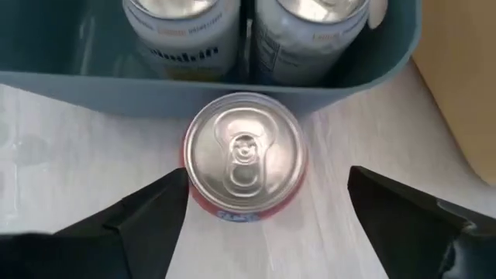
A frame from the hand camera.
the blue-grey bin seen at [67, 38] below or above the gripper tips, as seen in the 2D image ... above
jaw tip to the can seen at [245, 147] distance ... 2.1 cm
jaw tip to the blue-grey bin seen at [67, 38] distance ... 23.9 cm
